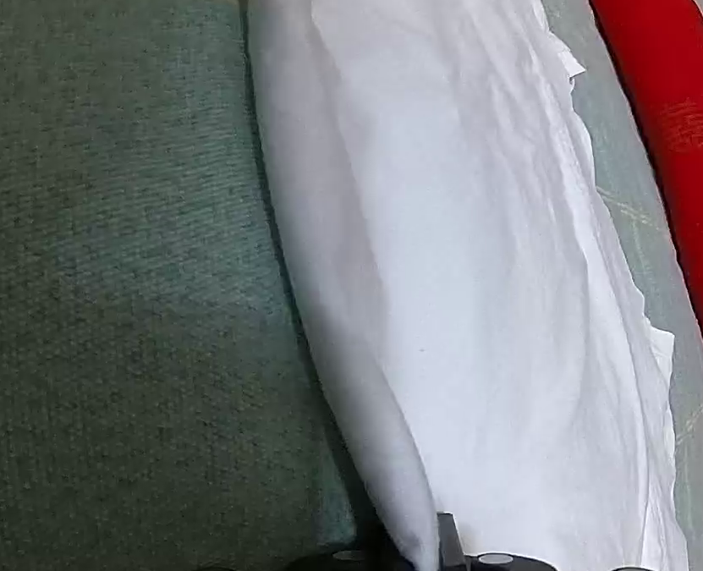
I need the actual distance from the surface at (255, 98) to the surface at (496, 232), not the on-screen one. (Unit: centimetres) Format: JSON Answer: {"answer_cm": 9}
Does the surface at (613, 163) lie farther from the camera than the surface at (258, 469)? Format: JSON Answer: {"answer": true}
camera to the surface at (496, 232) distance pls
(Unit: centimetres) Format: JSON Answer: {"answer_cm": 18}
